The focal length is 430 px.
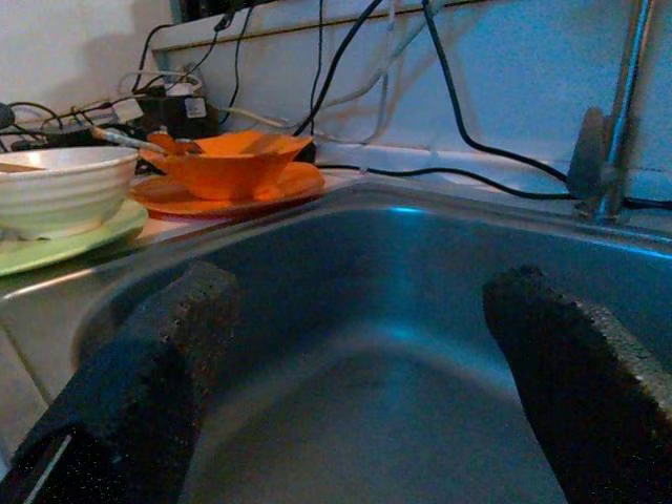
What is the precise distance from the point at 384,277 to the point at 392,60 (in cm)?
26.7

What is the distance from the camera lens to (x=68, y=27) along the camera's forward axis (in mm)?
808

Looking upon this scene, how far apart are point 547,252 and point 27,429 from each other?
0.38 m

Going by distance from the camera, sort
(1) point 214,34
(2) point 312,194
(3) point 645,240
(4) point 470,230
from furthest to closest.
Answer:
(1) point 214,34, (2) point 312,194, (4) point 470,230, (3) point 645,240

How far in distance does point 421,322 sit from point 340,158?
0.932ft

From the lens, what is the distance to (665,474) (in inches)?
2.18

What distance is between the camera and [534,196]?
0.44 metres

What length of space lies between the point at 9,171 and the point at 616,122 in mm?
536

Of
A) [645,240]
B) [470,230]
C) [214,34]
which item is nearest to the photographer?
[645,240]

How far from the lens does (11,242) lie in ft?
1.20

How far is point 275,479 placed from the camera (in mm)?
346

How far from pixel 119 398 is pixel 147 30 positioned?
1044 millimetres

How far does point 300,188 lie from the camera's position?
0.51m

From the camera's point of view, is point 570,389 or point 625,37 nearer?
point 570,389

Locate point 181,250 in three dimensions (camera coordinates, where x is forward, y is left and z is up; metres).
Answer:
(0.362, 0.132, -0.003)

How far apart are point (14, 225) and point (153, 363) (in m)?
0.37

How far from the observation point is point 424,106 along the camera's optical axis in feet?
1.69

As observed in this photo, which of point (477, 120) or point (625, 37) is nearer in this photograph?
point (625, 37)

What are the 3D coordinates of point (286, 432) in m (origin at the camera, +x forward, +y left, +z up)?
(0.388, 0.045, -0.171)

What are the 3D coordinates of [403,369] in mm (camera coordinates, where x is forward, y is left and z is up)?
(456, -75, -132)

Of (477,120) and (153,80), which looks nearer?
(477,120)

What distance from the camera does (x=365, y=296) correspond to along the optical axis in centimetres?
48.1

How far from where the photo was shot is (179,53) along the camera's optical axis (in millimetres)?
875
